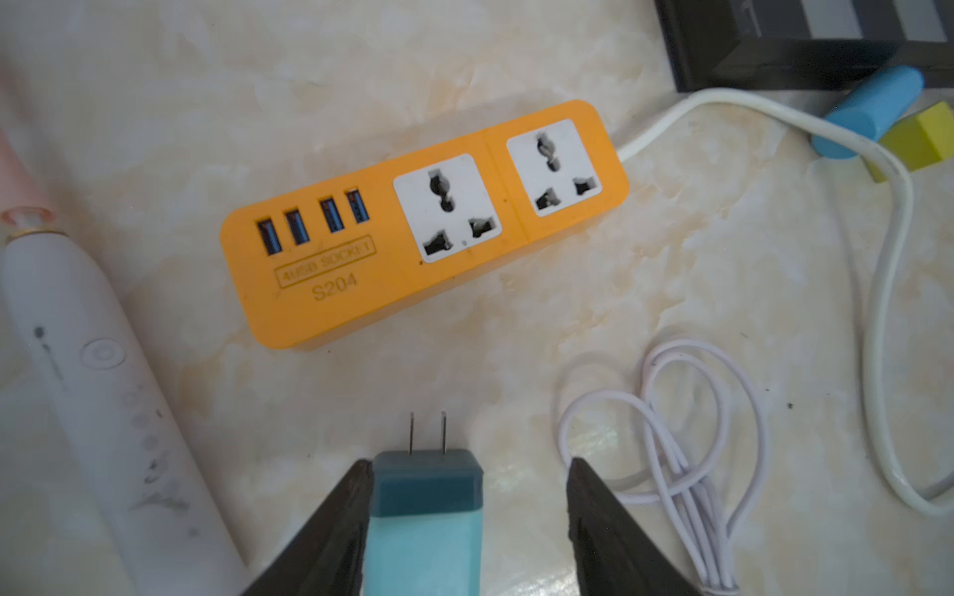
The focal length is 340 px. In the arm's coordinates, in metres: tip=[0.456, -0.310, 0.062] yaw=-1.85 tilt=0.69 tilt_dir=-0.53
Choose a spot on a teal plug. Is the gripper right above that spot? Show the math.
Teal plug: pixel (426, 510)
Where the gripper would land: (454, 448)
Offset right in the image ≈ -0.011 m
Offset up in the image ≈ -0.015 m
Image right, in the arm's axes = (cos(yaw), sin(yaw)) = (cos(-1.85), sin(-1.85)) = (-0.276, -0.961)
Image up, in the arm's axes = (-sin(yaw), cos(yaw)) = (0.961, -0.276)
Move = offset right · image right + offset up · image up = -0.011 · (-0.276, -0.961) + (-0.015) · (0.961, -0.276) = (-0.011, 0.015) m
Target = tip + move = (0.456, -0.310) + (-0.011, 0.015) = (0.445, -0.295) m
Length of the move = √((-0.011)² + 0.015²) = 0.019 m
Lined up (within 0.02 m)? 0.019 < 0.02, so yes
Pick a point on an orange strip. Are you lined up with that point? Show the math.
Orange strip: pixel (413, 222)
Where the gripper would land: (454, 448)
Offset right in the image ≈ -0.019 m
Offset up in the image ≈ 0.078 m
Image right, in the arm's axes = (cos(yaw), sin(yaw)) = (cos(-1.85), sin(-1.85)) = (-0.276, -0.961)
Image up, in the arm's axes = (-sin(yaw), cos(yaw)) = (0.961, -0.276)
Move = offset right · image right + offset up · image up = -0.019 · (-0.276, -0.961) + 0.078 · (0.961, -0.276) = (0.080, -0.003) m
Target = tip + move = (0.456, -0.310) + (0.080, -0.003) = (0.536, -0.313) m
Length of the move = √(0.080² + (-0.003)²) = 0.080 m
Lined up (within 0.02 m)? 0.080 ≥ 0.02, so no
